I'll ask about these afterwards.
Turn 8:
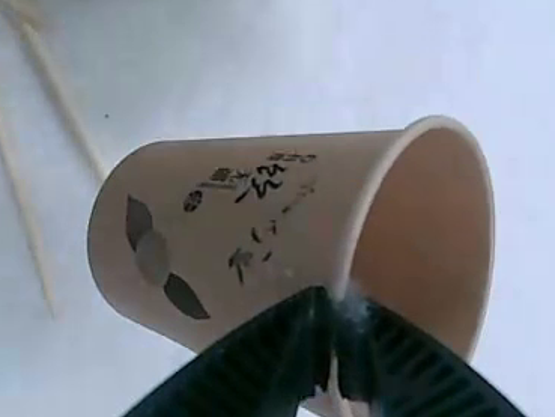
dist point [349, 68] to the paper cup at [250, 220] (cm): 15.3
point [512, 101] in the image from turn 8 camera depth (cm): 30.8
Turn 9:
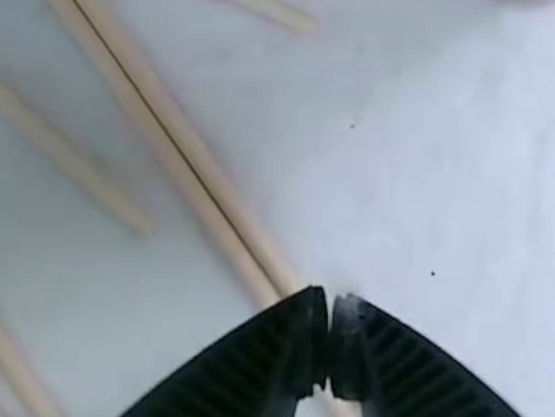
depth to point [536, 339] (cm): 17.1
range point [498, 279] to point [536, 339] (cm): 1.8
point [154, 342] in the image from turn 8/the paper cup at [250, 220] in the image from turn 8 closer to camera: paper cup at [250, 220] in the image from turn 8
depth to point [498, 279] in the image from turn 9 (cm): 17.3
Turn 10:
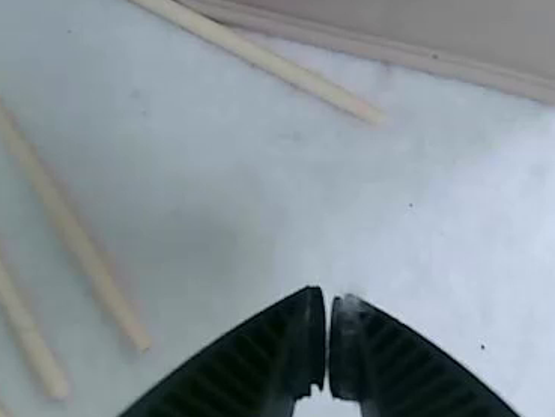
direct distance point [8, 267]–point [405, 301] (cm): 11.2
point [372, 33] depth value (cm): 20.0
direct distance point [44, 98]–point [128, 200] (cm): 4.3
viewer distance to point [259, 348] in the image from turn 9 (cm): 11.9
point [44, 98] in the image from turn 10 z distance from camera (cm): 21.5
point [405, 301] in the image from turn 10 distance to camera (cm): 18.6
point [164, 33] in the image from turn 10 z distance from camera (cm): 21.7
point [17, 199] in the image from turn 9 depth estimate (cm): 18.9
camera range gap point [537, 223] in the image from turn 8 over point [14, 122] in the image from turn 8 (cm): 5.3
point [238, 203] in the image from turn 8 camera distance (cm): 16.0
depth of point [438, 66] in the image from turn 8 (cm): 29.9
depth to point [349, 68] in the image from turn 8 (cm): 29.0
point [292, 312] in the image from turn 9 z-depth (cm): 13.0
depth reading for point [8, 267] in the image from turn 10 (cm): 20.2
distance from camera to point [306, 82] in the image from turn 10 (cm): 20.6
